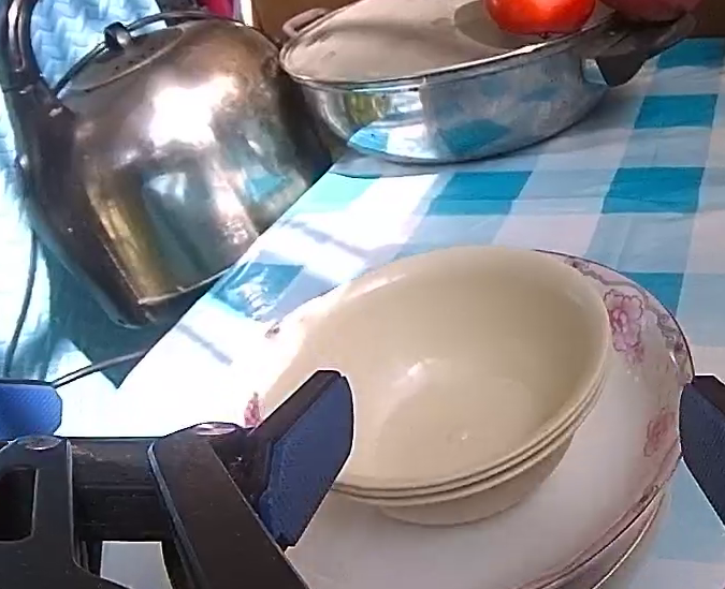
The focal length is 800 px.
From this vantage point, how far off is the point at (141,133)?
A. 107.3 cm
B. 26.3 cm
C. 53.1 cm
C
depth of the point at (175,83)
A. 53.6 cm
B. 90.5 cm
A
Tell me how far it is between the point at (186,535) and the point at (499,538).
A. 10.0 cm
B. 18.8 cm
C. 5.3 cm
B
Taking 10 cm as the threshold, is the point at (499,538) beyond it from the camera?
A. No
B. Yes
B
